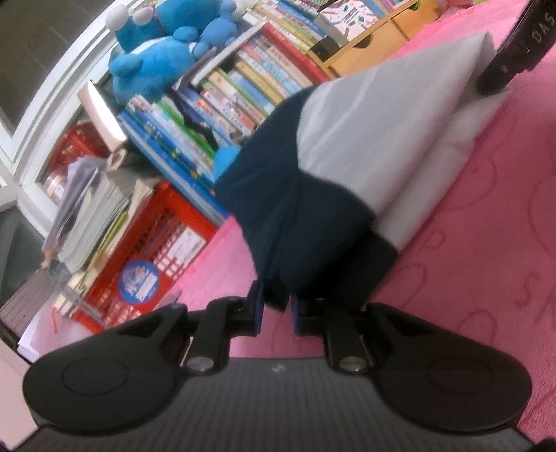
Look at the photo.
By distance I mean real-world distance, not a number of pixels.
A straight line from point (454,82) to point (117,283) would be 55 cm long.
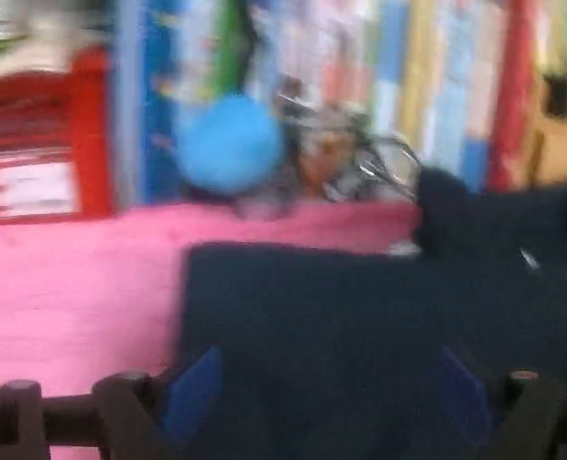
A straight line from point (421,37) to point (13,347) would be 40 cm long.
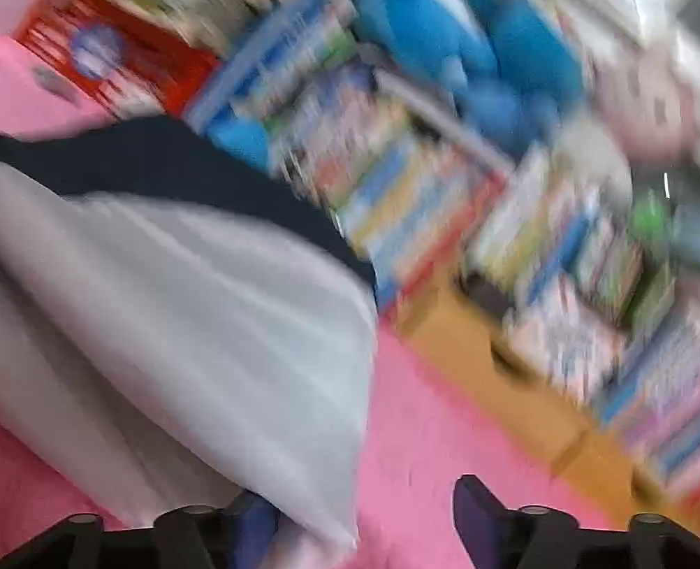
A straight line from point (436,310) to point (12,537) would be 50 cm long.
